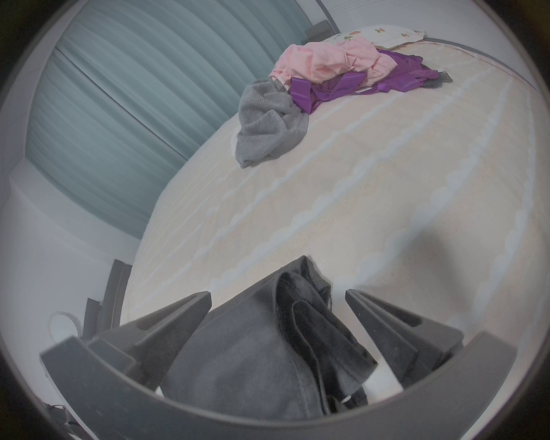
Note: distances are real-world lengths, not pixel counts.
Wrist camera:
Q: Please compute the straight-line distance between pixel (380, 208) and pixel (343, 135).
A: That's roughly 12.6cm.
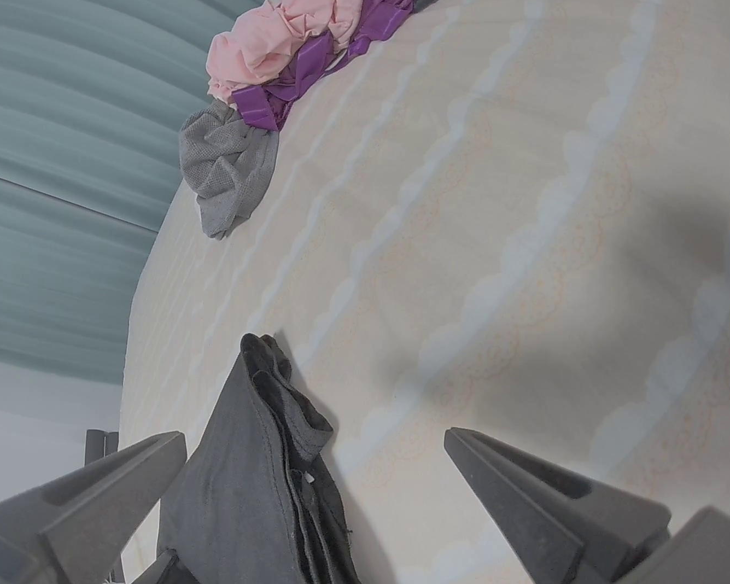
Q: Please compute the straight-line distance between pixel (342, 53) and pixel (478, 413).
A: That's roughly 38.6cm.
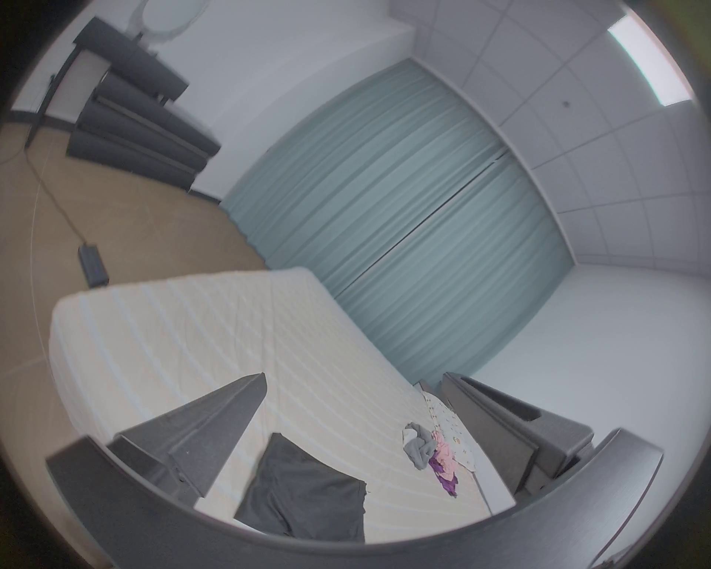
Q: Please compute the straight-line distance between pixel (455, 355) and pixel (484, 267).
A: That's roughly 96.6cm.
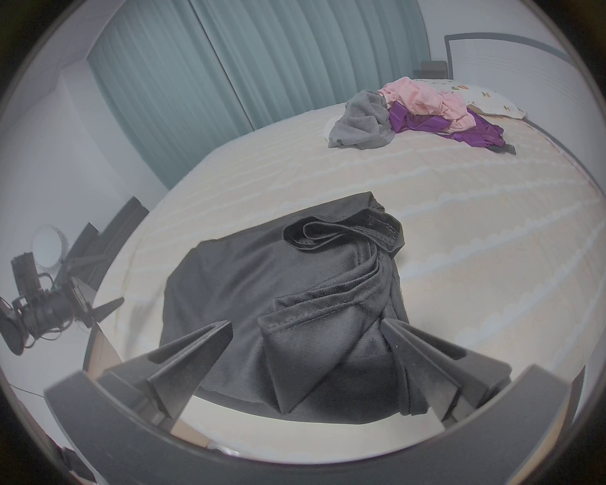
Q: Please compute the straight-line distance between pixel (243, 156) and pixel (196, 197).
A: That's roughly 26.5cm.
